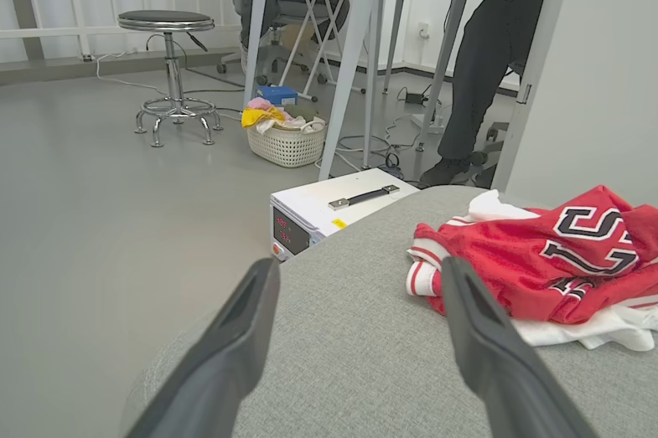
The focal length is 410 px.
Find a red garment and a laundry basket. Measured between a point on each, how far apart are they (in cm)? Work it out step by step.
Red garment: at (561, 262), depth ≈ 28.7 cm
Laundry basket: at (288, 146), depth ≈ 140.0 cm
Difference across the image ≈ 48.5 cm
Depth difference = 140.0 − 28.7 = 111.3 cm
Distance = √(difference across the image² + depth difference²) = √(48.5² + 111.3²) = 121.4 cm
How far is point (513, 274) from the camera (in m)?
0.278
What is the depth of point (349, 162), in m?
1.518
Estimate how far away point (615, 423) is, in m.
0.248
